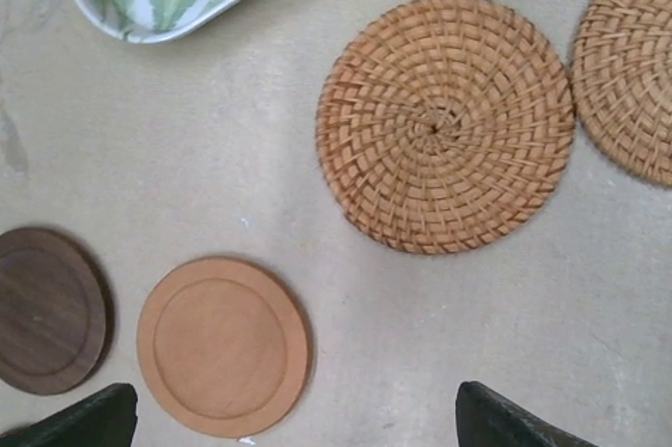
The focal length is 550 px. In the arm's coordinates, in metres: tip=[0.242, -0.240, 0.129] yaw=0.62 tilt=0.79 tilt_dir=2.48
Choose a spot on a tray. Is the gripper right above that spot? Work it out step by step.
Tray: at (144, 3)
Spot straight below the gripper: (368, 338)
Gap right in the image ≈ -0.107 m
Gap up in the image ≈ 0.156 m
Image right, in the arm's axes = (cos(yaw), sin(yaw)) = (cos(0.62), sin(0.62)) = (0.814, 0.581)
Image up, in the arm's axes = (-sin(yaw), cos(yaw)) = (-0.581, 0.814)
Move = gap right · image right + gap up · image up = -0.107 · (0.814, 0.581) + 0.156 · (-0.581, 0.814) = (-0.178, 0.065) m
New position = tip + move = (0.242, -0.240) + (-0.178, 0.065) = (0.064, -0.175) m
Distance to move = √((-0.178)² + 0.065²) = 0.189 m
Lined up (within 0.02 m)? 0.189 ≥ 0.02, so no
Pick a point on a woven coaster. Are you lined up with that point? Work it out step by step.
Woven coaster: at (447, 113)
Spot straight below the gripper: (368, 338)
Gap right in the image ≈ 0.034 m
Gap up in the image ≈ 0.099 m
Image right, in the arm's axes = (cos(yaw), sin(yaw)) = (cos(0.62), sin(0.62)) = (0.814, 0.581)
Image up, in the arm's axes = (-sin(yaw), cos(yaw)) = (-0.581, 0.814)
Move = gap right · image right + gap up · image up = 0.034 · (0.814, 0.581) + 0.099 · (-0.581, 0.814) = (-0.030, 0.100) m
New position = tip + move = (0.242, -0.240) + (-0.030, 0.100) = (0.212, -0.140) m
Distance to move = √((-0.030)² + 0.100²) = 0.104 m
Lined up (within 0.02 m)? 0.104 ≥ 0.02, so no
